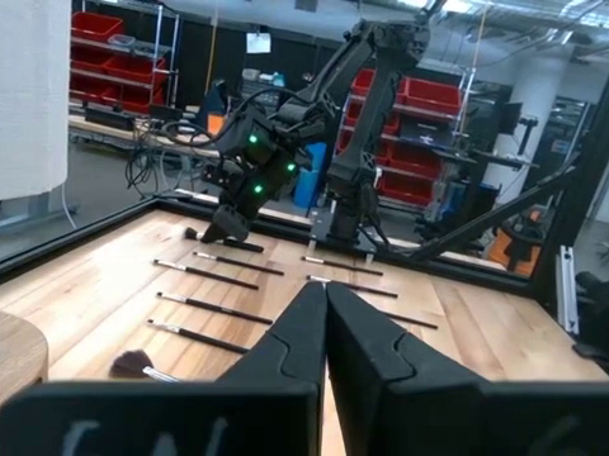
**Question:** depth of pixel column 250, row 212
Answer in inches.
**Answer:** 25.3 in, roughly.

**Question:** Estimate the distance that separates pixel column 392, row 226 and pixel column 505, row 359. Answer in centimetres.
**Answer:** ~348.7 cm

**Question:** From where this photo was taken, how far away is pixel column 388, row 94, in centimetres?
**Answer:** It's 70.0 cm away.

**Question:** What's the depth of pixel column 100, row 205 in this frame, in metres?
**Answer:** I'd estimate 2.858 m.

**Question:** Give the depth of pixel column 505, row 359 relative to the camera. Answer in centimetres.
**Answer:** Looks like 50.9 cm.

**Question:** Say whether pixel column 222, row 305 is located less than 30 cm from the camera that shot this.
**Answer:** No

